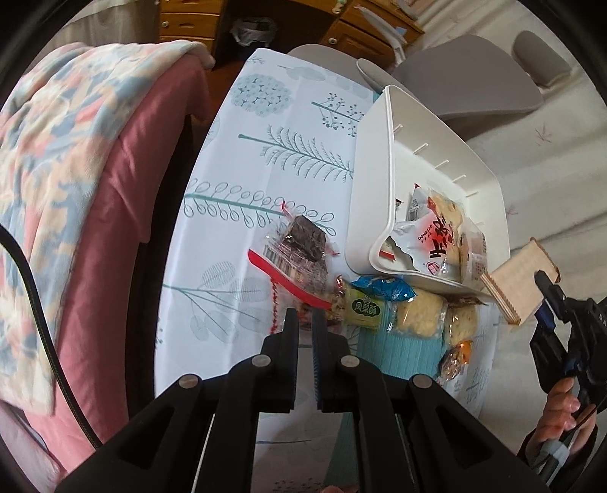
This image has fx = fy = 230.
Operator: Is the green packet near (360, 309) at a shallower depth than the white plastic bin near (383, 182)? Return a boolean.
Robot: False
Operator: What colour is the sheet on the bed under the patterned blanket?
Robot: The sheet is pink.
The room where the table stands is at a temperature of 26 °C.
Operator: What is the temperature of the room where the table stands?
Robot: The room is at 26 °C.
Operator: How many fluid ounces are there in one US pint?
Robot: 16 fluid ounces
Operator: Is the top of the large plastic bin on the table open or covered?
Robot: Open
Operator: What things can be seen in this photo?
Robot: There is a table with a leaf-print cloth, a plastic bin, several snack packets, a bed with a blanket, a grey chair, wooden drawers, black grippers and a hand.
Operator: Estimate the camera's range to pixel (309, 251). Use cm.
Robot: Roughly 21.1cm.
